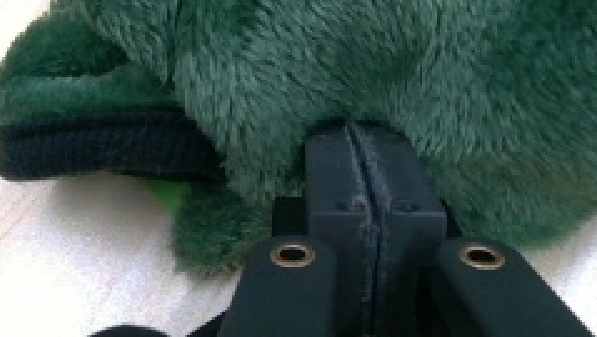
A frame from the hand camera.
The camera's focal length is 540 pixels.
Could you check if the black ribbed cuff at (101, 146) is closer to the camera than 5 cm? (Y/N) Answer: N
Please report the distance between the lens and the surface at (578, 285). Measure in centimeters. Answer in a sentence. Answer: The surface at (578, 285) appears at a camera distance of 11.7 cm.
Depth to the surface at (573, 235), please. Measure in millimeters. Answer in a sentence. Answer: From where the picture was taken, the surface at (573, 235) is about 121 mm away.
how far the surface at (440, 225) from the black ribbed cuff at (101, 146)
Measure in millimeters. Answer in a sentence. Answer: The Euclidean distance from the surface at (440, 225) to the black ribbed cuff at (101, 146) measures 69 mm.
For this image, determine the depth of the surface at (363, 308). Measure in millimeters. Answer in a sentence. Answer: Looking through the camera, the surface at (363, 308) is about 81 mm away.
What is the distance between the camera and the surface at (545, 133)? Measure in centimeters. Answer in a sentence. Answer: The surface at (545, 133) lies at roughly 9.7 cm from the camera.
